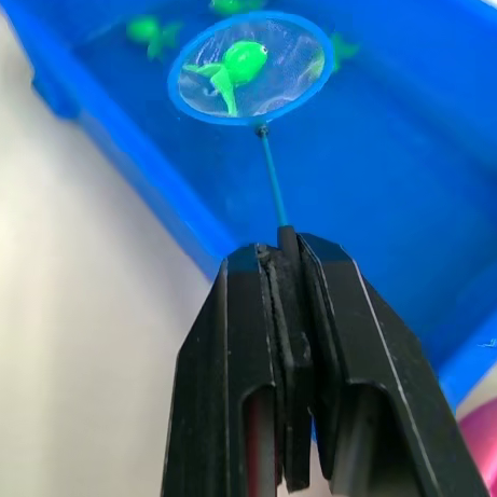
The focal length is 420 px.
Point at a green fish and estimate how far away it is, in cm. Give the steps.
Position in the image: (232, 64)
Opposite edges: (215, 87), (260, 43)
Size in pixels = √((260 − 215)² + (87 − 43)²) = 63 px
Real size ≈ 3.1 cm
Depth = focal length × real size / size in pixels = 420 × 3.1 / 63 = 20.7 cm
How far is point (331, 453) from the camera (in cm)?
6.4
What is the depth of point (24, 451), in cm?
19.6
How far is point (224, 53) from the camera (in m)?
0.202
